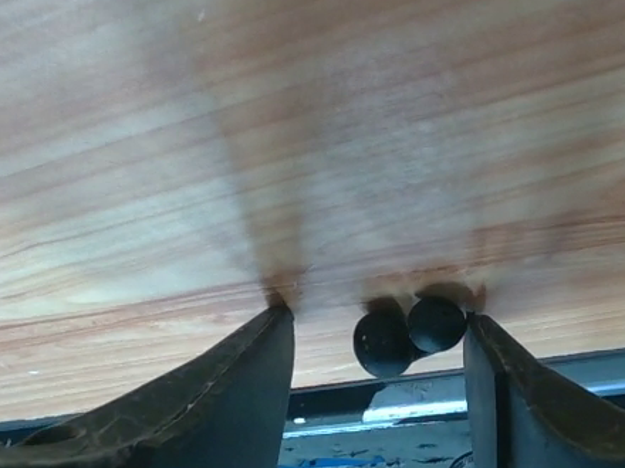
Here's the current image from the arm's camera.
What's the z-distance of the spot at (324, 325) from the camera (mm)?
About 155 mm

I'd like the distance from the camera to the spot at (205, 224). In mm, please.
About 119 mm

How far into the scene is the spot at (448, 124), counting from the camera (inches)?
About 3.5 in

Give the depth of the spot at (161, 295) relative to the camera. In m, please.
About 0.147 m

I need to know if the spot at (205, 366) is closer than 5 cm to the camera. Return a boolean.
False

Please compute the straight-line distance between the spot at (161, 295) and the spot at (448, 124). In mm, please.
About 85 mm

